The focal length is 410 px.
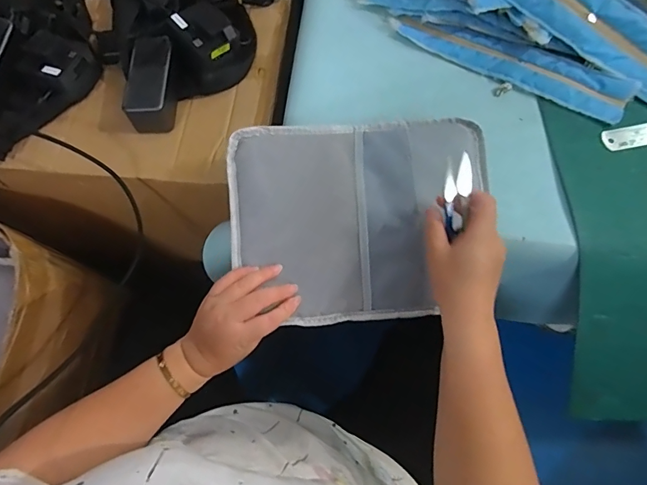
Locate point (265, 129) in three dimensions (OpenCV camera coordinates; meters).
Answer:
(-0.066, -0.128, 0.469)

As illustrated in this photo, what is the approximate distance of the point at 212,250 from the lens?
566 mm

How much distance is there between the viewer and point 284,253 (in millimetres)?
465

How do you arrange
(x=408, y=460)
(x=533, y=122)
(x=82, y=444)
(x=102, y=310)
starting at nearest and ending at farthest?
(x=82, y=444) < (x=533, y=122) < (x=408, y=460) < (x=102, y=310)

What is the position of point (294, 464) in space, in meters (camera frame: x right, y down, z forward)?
(-0.029, 0.220, 0.409)

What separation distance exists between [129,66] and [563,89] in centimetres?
59.2

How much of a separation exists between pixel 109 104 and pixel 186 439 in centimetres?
47.5

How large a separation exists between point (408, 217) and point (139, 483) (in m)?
0.340

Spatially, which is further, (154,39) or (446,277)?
(154,39)

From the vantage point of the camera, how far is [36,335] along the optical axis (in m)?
0.537

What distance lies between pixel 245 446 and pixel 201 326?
132mm

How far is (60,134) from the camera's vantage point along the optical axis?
0.562 metres

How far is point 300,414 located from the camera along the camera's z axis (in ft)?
1.756

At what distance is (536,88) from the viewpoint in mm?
552

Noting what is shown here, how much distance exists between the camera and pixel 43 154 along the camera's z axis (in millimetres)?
556

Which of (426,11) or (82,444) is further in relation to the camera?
(426,11)

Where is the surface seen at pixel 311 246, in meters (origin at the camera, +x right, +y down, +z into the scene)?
(-0.013, 0.004, 0.465)

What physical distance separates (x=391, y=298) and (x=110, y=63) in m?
0.558

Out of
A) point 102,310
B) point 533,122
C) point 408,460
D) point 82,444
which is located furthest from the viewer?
point 102,310

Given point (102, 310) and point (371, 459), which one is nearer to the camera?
point (371, 459)

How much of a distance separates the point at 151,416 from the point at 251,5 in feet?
1.974

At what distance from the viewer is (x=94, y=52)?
0.615m

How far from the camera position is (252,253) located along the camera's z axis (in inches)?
18.28
